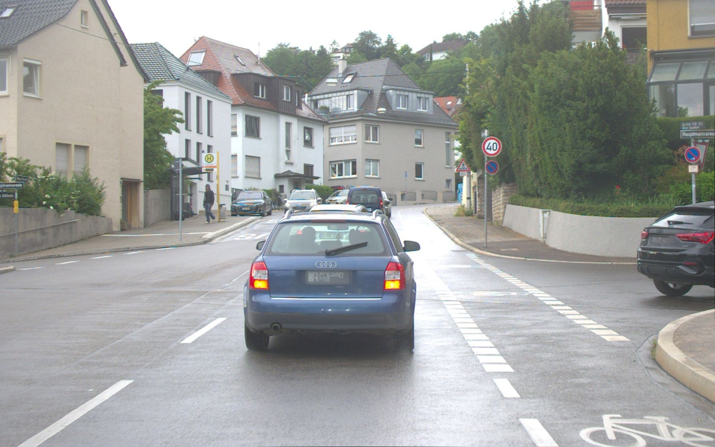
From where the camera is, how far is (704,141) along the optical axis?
36848mm

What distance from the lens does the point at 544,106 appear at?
39336 mm

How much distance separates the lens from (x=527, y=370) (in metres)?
12.1

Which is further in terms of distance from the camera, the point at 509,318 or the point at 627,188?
the point at 627,188

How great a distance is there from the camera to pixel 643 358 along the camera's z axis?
1301cm

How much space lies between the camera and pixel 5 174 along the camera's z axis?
44.4 m

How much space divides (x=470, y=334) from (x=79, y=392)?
604 centimetres

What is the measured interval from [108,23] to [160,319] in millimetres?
36799

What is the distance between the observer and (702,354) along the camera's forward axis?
465 inches

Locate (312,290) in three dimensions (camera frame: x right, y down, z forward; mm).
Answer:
(-392, 656, 11788)

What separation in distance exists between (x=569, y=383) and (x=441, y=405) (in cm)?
174

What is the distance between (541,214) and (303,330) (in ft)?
107

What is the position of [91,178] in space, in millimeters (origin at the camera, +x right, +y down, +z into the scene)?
(-9972, -1533, 48338)

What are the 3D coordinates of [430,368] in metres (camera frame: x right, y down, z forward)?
(0.71, 1.40, 12.07)

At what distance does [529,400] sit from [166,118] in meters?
56.2

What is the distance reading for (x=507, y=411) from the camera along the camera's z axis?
9477mm

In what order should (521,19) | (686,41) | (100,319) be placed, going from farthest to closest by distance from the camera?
(521,19), (686,41), (100,319)

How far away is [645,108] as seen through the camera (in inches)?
1385

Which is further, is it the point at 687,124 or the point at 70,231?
the point at 70,231

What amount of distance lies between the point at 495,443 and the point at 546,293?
1345cm

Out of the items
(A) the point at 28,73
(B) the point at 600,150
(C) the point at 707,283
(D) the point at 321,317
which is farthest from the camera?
(A) the point at 28,73

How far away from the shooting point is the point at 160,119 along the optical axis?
64.6 m

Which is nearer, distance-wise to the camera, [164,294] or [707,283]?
[707,283]
